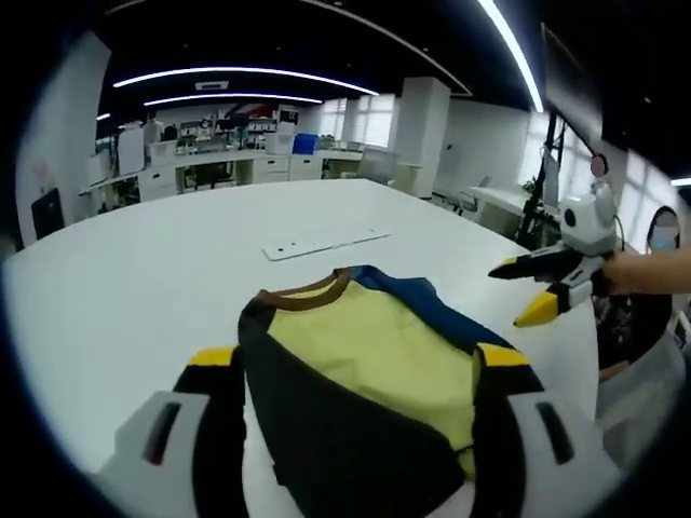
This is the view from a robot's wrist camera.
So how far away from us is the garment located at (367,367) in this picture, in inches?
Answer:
8.4 in.
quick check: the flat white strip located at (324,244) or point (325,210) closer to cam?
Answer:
The flat white strip located at (324,244).
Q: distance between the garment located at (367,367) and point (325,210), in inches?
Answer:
20.2 in.
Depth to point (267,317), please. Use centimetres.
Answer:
25.5 cm.
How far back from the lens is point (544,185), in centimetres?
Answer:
60.9 cm.
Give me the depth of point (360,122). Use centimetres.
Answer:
558.5 cm.
